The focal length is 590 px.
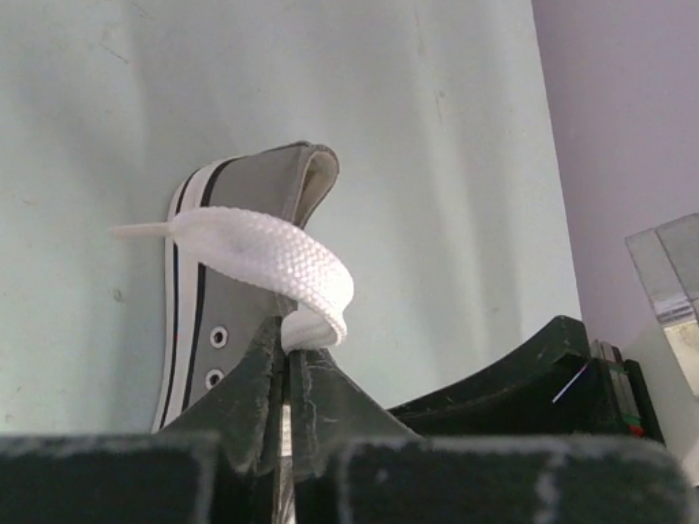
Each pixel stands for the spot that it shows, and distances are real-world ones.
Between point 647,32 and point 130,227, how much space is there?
62.8cm

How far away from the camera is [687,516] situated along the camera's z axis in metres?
0.033

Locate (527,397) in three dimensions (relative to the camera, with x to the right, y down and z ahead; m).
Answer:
(0.066, 0.051, 0.226)

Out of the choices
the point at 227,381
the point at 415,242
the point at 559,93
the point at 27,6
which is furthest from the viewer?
the point at 559,93

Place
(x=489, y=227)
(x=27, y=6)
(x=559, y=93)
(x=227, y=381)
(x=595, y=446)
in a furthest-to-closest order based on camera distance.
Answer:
(x=559, y=93) > (x=489, y=227) > (x=27, y=6) > (x=227, y=381) > (x=595, y=446)

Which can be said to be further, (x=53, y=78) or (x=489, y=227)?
(x=489, y=227)

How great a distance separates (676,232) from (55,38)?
0.239m

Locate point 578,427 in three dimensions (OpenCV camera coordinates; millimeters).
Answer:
(81, 59, 217)

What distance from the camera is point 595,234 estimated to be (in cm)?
74.4

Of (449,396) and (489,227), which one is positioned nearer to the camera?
(449,396)

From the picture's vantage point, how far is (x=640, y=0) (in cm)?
65.2

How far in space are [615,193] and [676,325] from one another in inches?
23.73

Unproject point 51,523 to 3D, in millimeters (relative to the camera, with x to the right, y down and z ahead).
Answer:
(-16, 14, 30)

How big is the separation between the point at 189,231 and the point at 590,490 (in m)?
0.101

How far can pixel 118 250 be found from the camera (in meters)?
0.247

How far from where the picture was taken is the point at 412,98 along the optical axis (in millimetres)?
447

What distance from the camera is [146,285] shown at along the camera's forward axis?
257mm

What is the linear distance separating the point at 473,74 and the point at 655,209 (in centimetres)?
31.3

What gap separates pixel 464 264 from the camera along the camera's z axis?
1.612 ft

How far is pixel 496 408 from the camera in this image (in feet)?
0.758

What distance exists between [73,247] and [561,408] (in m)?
0.201

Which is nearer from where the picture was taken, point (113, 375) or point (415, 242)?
point (113, 375)

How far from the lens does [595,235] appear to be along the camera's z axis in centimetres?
74.5
